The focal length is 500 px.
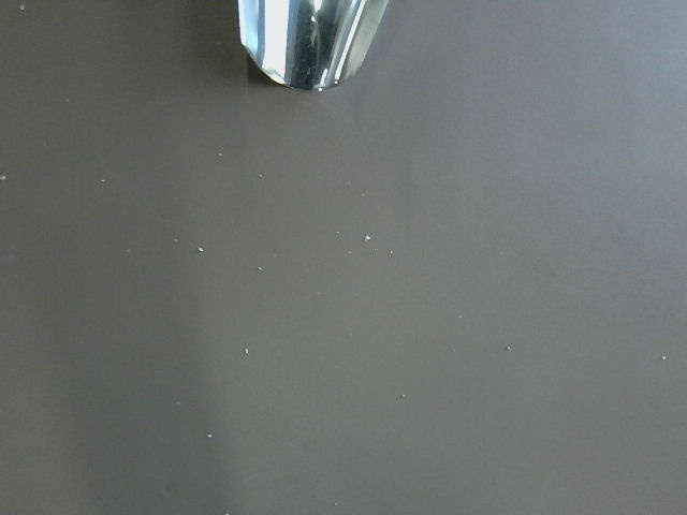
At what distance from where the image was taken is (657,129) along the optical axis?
333 mm

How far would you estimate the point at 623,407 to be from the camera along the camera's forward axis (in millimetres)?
354

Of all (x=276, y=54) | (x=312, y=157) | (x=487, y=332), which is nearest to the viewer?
(x=276, y=54)

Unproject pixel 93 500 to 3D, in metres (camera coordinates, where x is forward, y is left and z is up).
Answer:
(0.317, 0.160, -0.157)

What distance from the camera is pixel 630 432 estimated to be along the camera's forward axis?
1.171 ft

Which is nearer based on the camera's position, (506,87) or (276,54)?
(276,54)

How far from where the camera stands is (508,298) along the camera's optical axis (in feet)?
1.10

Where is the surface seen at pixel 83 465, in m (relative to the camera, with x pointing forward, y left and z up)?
(0.313, 0.165, -0.133)

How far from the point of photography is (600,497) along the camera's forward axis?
36.0 cm

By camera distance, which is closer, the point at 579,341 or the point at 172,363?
the point at 172,363

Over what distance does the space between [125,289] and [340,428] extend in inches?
6.50

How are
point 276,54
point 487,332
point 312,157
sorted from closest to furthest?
point 276,54
point 312,157
point 487,332

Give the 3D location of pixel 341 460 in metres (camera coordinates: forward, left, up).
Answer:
(0.333, 0.001, -0.138)

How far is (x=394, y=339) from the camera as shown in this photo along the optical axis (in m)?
0.33

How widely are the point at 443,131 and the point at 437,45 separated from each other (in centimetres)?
5.3

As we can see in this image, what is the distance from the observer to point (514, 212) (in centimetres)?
32.8

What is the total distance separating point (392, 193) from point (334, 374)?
0.408ft

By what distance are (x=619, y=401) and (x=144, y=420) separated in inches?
12.85

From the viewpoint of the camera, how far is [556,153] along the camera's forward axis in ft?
1.07

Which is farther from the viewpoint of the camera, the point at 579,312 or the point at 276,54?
the point at 579,312

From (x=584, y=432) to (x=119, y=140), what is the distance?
36.7 cm

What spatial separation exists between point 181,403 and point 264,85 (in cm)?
20.7

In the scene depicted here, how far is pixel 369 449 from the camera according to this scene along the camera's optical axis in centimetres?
33.5
